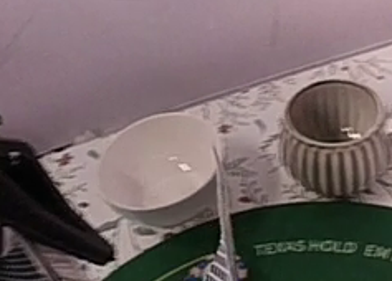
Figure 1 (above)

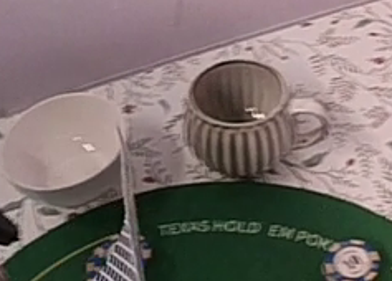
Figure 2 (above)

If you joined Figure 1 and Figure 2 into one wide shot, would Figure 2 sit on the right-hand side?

yes

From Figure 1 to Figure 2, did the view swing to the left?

no

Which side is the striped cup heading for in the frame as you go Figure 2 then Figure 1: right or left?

right

